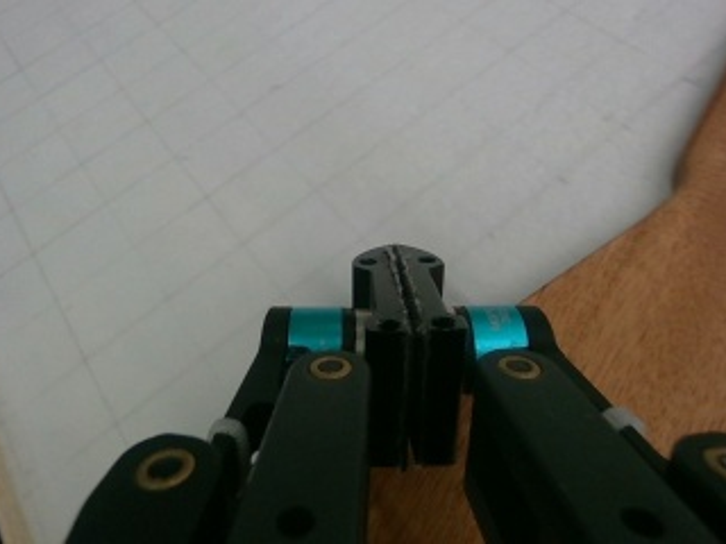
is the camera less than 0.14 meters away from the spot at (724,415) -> yes
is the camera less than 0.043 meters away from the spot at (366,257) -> no
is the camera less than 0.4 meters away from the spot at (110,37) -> yes
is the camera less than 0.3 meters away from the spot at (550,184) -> yes
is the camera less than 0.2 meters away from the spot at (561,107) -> yes
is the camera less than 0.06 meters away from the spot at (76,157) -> no
